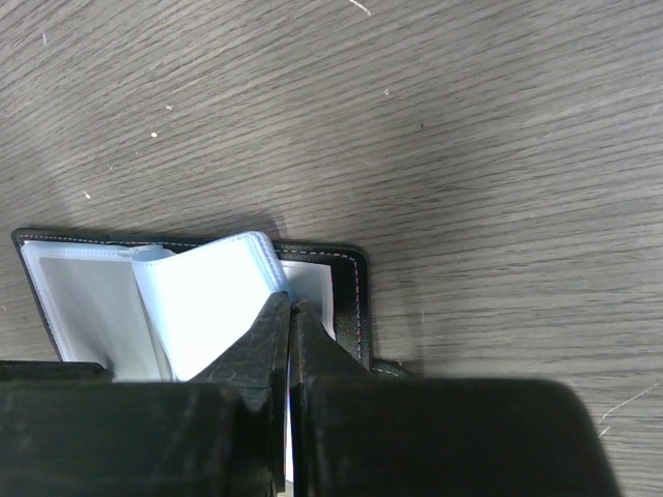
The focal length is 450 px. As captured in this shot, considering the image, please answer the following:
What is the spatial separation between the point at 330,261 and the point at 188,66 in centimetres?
7.3

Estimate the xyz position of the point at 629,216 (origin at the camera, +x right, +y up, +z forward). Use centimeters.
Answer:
(7.0, 0.7, 11.0)

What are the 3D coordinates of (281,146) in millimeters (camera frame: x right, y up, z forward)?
(-15, 30, 132)

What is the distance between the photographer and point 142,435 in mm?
31

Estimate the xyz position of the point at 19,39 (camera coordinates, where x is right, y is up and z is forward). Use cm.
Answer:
(-10.9, 7.3, 14.8)

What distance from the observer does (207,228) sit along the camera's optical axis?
15.3 centimetres

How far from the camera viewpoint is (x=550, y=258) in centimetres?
11.9

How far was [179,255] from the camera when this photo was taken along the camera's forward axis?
0.149m

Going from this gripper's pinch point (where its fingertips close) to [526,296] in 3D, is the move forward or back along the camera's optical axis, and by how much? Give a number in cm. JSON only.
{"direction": "back", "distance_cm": 2.3}

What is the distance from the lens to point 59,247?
6.91 inches

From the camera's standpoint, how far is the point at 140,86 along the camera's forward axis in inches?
5.48

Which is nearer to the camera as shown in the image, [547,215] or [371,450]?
[371,450]

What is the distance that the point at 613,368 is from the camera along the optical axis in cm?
12.5

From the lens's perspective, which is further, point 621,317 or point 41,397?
point 621,317

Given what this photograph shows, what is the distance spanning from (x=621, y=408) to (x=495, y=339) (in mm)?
38

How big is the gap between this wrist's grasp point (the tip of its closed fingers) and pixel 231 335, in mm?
24

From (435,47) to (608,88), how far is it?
38 mm

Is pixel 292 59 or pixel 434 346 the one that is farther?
pixel 434 346

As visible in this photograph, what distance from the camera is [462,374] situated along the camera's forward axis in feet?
0.465

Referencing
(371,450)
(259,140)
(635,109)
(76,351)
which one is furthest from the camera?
(76,351)

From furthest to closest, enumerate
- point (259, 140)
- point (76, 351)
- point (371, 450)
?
1. point (76, 351)
2. point (259, 140)
3. point (371, 450)

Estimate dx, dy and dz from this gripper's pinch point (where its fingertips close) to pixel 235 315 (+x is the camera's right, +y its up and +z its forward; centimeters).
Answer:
(-1.9, -0.3, 0.2)

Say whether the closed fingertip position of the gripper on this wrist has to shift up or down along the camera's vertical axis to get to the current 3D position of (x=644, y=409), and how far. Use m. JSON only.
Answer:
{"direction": "down", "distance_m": 0.024}

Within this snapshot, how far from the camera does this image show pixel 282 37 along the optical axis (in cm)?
11.9

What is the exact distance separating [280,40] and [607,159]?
0.086 m

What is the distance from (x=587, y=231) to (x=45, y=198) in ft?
0.625

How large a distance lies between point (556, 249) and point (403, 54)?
6.2cm
